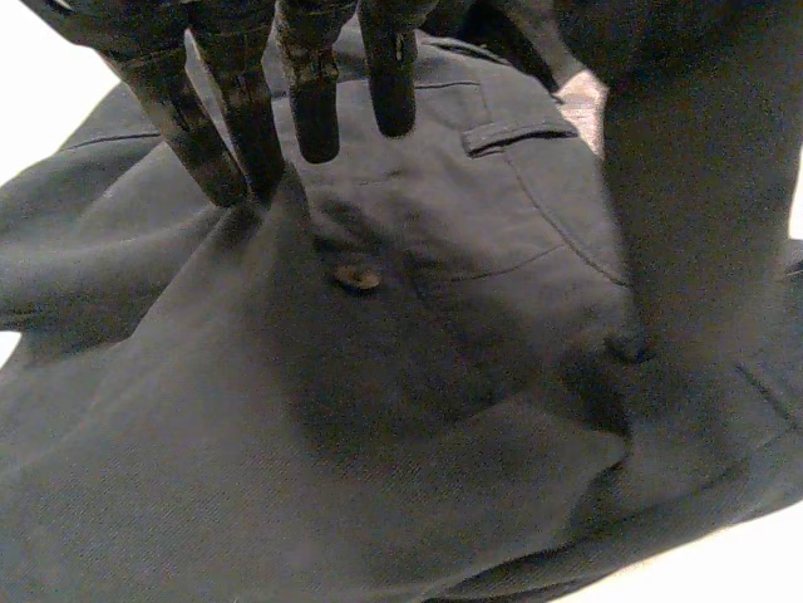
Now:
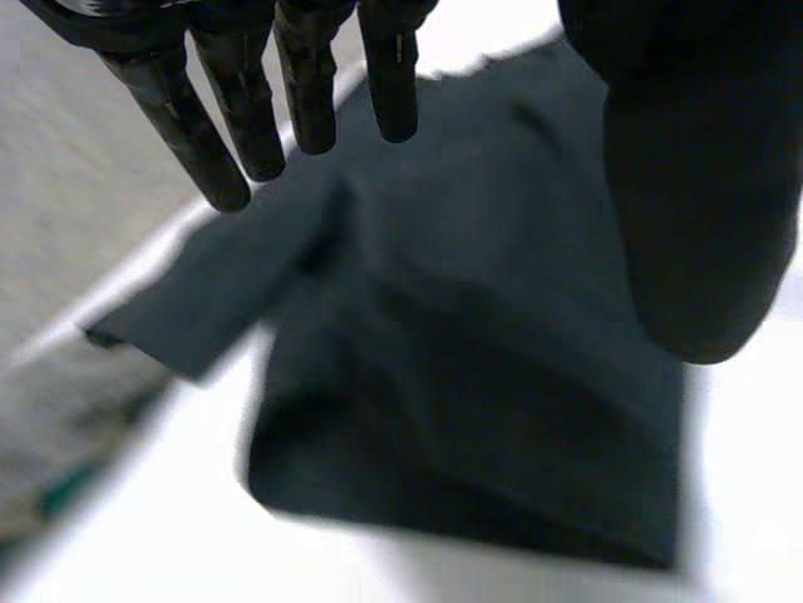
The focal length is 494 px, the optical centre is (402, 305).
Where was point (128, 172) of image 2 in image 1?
out of view
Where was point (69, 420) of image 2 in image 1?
out of view
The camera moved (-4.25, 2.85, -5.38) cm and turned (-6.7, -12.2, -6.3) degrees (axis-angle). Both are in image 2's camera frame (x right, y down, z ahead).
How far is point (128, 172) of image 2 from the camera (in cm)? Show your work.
Match in image 1: out of view, so can't triangulate
Depth by eye ≈ 71.1 cm
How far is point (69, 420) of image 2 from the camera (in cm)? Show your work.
Match in image 1: out of view, so can't triangulate
Depth by eye ≈ 29.5 cm
